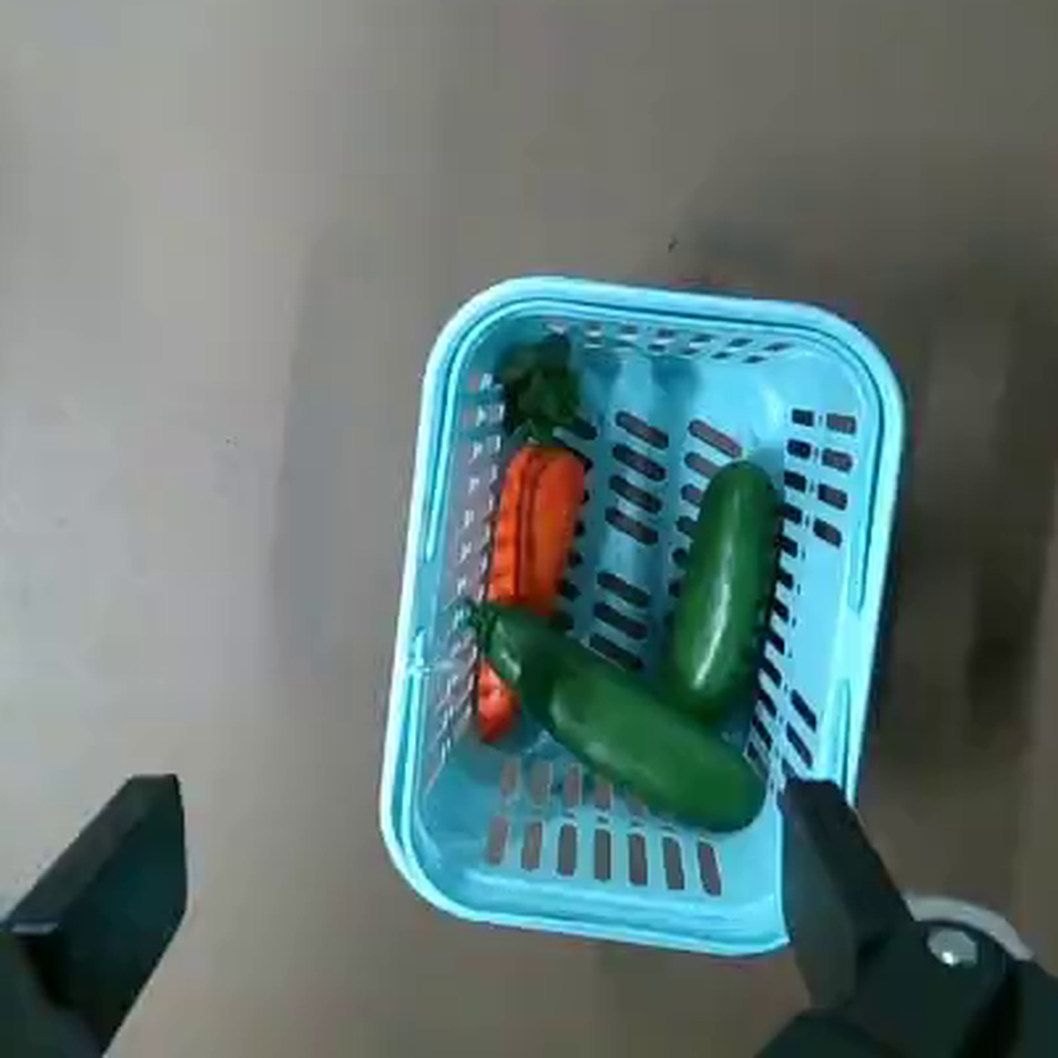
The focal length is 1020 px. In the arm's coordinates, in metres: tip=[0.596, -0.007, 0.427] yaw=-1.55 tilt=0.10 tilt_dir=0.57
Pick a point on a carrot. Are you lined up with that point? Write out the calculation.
Carrot: at (546, 477)
Spot straight below the gripper: (571, 512)
Error right in the picture ≈ -0.014 m
Error up in the picture ≈ 0.018 m
Picture right, in the arm's axes = (cos(yaw), sin(yaw)) = (cos(-1.55), sin(-1.55)) = (0.021, -1.000)
Picture up, in the arm's axes = (-sin(yaw), cos(yaw)) = (1.000, 0.021)
Move = error right × picture right + error up × picture up = -0.014 × (0.021, -1.000) + 0.018 × (1.000, 0.021) = (0.018, 0.014) m
Goal = tip + move = (0.596, -0.007) + (0.018, 0.014) = (0.614, 0.007) m
Length of the move = √(0.018² + 0.014²) = 0.023 m
Lined up (within 0.02 m)? 0.023 ≥ 0.02, so no
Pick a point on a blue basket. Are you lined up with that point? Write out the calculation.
Blue basket: at (509, 835)
Spot straight below the gripper: (571, 512)
Error right in the picture ≈ -0.029 m
Error up in the picture ≈ -0.148 m
Picture right, in the arm's axes = (cos(yaw), sin(yaw)) = (cos(-1.55), sin(-1.55)) = (0.021, -1.000)
Picture up, in the arm's axes = (-sin(yaw), cos(yaw)) = (1.000, 0.021)
Move = error right × picture right + error up × picture up = -0.029 × (0.021, -1.000) + (-0.148) × (1.000, 0.021) = (-0.149, 0.026) m
Goal = tip + move = (0.596, -0.007) + (-0.149, 0.026) = (0.447, 0.019) m
Length of the move = √((-0.149)² + 0.026²) = 0.151 m
Lined up (within 0.02 m)? 0.151 ≥ 0.02, so no
